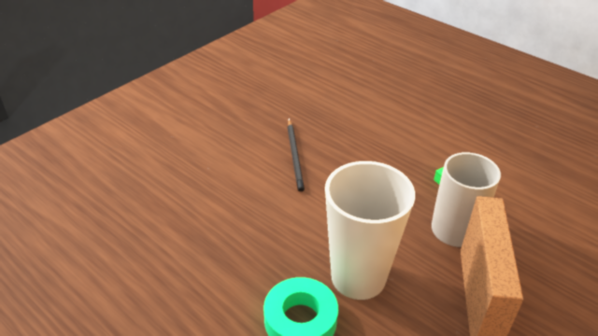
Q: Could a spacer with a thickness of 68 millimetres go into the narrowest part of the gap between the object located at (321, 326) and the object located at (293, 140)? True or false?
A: true
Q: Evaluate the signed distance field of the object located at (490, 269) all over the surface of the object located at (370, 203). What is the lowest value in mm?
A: 65 millimetres
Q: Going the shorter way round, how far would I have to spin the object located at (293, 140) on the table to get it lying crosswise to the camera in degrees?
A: 83°
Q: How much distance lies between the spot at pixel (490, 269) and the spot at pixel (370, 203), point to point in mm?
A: 117 millimetres
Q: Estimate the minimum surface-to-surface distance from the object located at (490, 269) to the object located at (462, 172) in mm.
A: 5 millimetres
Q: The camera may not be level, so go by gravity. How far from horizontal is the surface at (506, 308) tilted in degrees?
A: 90°
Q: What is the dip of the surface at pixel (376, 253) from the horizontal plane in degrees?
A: 84°
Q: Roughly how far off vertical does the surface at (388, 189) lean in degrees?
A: 6°
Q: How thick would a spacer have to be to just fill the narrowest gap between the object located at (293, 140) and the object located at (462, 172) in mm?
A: 138 millimetres
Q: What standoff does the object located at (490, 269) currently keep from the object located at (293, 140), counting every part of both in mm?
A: 174 millimetres
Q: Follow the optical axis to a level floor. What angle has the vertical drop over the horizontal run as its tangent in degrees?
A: 41°
